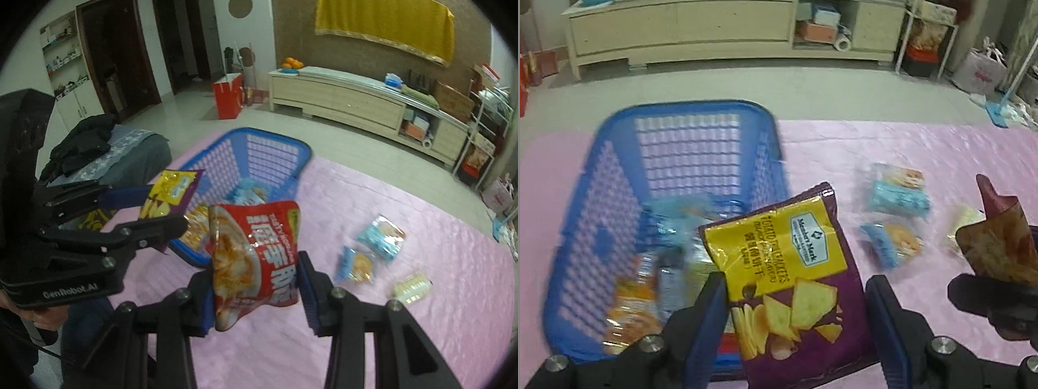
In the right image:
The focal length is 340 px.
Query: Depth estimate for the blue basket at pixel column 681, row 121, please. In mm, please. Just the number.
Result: 312
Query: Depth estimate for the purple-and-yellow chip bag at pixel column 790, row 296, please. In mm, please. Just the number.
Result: 102
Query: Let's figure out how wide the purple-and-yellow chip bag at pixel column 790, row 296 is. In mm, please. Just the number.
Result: 43
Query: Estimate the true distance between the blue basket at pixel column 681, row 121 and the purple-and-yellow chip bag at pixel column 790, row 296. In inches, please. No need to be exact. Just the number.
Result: 10
